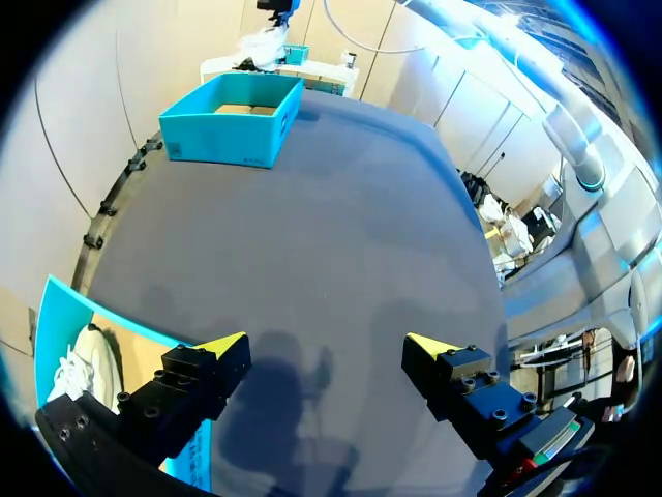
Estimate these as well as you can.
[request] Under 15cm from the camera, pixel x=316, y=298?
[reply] no
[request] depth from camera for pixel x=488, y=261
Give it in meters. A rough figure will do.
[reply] approximately 0.50m
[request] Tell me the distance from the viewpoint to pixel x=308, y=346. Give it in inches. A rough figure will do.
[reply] approximately 12in
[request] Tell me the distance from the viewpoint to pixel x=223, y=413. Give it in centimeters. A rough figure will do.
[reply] approximately 23cm
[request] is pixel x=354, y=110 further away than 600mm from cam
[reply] yes
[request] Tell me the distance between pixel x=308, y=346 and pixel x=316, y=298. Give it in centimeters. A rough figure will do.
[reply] approximately 8cm
